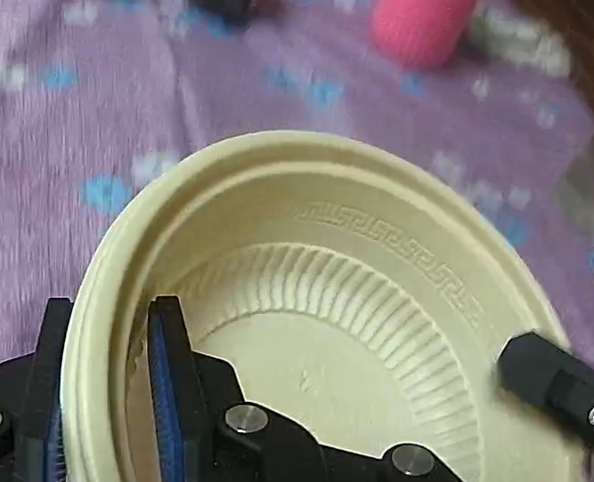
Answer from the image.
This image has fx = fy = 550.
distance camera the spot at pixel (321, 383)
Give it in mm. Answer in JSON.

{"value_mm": 159}

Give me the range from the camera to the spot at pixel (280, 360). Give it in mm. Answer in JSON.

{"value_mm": 155}

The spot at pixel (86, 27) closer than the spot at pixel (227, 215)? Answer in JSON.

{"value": false}

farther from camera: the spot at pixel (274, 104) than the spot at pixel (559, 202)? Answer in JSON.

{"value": false}

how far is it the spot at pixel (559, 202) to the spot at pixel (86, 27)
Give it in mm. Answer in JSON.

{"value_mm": 388}

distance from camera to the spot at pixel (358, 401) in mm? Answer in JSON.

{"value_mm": 161}

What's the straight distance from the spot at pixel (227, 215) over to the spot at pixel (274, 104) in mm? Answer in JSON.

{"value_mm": 218}

